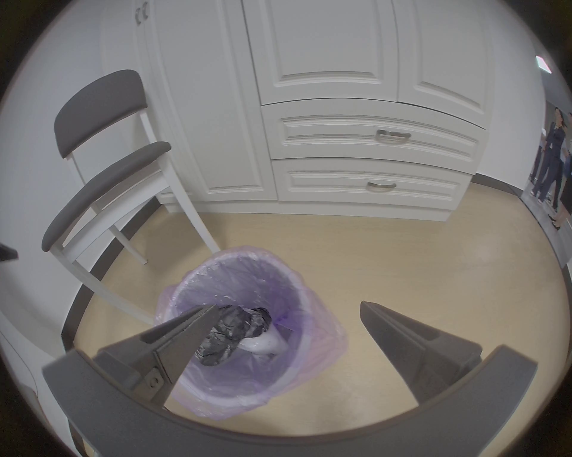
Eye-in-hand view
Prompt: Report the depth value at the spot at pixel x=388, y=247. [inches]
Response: 19.6 inches

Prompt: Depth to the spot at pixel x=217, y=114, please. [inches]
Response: 16.7 inches

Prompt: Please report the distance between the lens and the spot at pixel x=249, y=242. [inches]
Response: 24.1 inches

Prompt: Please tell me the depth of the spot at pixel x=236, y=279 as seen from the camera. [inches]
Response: 11.0 inches

